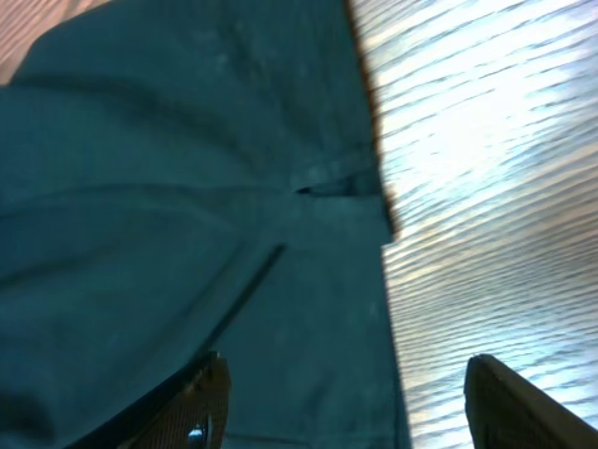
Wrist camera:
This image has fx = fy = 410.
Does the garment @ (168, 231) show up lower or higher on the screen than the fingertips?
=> higher
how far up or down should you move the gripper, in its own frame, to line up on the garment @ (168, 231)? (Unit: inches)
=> down: 1.5
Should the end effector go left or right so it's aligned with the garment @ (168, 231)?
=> left
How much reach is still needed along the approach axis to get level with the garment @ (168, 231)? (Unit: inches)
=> 6.2
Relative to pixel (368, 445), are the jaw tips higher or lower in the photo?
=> higher
